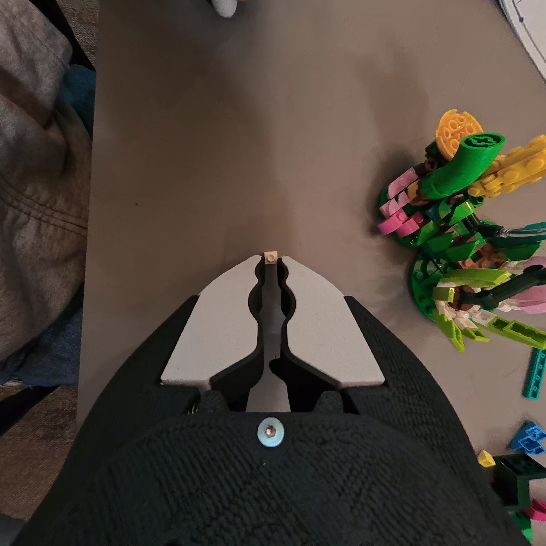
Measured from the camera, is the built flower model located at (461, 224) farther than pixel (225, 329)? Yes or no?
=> Yes.
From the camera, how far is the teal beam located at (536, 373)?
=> 16.1 centimetres.
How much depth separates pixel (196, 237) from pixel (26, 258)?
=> 4.4 centimetres.
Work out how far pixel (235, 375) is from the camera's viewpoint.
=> 6.7 centimetres.
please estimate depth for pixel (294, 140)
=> 15.2 centimetres.
